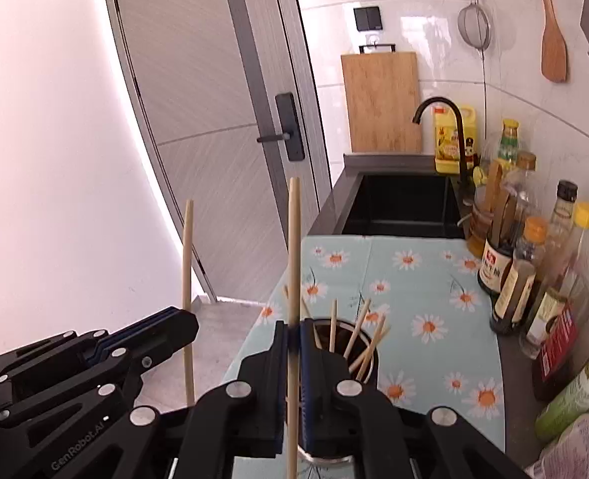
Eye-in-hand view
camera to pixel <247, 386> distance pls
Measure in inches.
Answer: Roughly 3.0 inches
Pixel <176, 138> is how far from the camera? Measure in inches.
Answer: Roughly 52.8 inches
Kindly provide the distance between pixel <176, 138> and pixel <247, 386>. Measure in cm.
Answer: Roughly 147.5 centimetres
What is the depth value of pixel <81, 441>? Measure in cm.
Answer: Roughly 6.1 centimetres
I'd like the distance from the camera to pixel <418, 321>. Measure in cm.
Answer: Roughly 46.7 centimetres
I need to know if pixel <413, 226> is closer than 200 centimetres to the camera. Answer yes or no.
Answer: Yes
